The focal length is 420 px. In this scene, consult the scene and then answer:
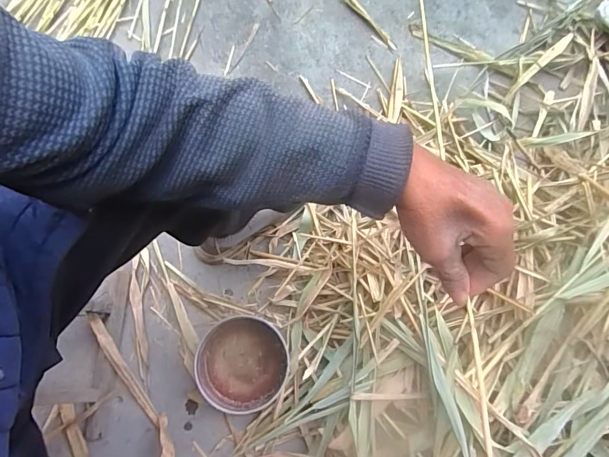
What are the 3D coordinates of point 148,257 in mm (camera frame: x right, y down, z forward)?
(-315, 58, 841)

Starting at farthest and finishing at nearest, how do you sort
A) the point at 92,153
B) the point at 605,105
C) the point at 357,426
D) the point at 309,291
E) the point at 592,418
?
the point at 605,105 > the point at 309,291 > the point at 357,426 > the point at 592,418 > the point at 92,153

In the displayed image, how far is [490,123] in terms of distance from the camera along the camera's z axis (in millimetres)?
870

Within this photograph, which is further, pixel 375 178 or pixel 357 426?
pixel 357 426

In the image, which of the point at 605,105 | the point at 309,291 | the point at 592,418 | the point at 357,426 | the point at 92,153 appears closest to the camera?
the point at 92,153

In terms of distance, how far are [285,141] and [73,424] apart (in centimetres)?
73.3

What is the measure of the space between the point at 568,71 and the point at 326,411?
0.884 m

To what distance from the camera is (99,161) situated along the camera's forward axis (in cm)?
28.6

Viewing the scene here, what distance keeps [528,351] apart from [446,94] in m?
0.547

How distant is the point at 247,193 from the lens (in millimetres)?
327

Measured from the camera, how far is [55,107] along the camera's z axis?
0.810 feet

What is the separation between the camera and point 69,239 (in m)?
0.376

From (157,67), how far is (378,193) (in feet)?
0.605

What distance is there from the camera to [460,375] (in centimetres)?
64.0

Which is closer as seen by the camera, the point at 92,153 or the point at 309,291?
the point at 92,153

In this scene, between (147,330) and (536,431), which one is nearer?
(536,431)

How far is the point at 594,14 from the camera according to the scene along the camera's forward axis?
0.927 m

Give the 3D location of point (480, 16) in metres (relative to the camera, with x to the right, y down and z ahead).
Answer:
(0.414, -0.498, 0.993)

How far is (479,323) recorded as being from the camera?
670mm

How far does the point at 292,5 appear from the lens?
1.002 m

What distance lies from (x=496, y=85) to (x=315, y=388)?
75.3 cm

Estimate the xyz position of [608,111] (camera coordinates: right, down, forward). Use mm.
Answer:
(624, -240, 869)

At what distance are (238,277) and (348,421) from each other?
0.336 metres
